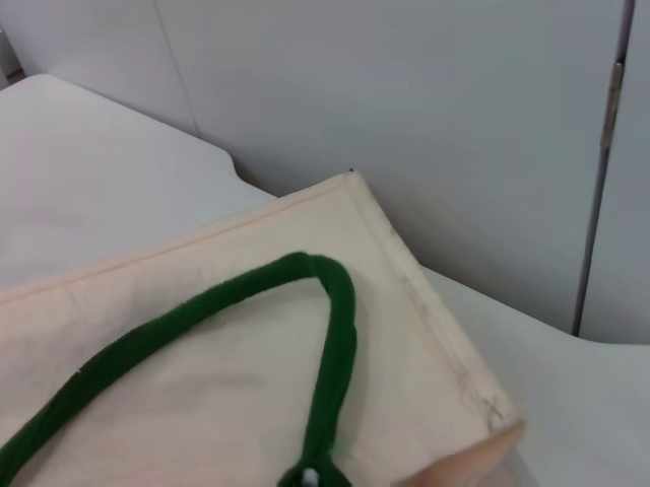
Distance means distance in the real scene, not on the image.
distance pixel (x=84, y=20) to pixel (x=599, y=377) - 57.1 cm
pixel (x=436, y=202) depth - 42.6 cm
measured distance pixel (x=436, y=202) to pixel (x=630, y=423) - 18.1 cm
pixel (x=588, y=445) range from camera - 31.2 cm
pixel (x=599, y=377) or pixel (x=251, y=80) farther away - pixel (x=251, y=80)
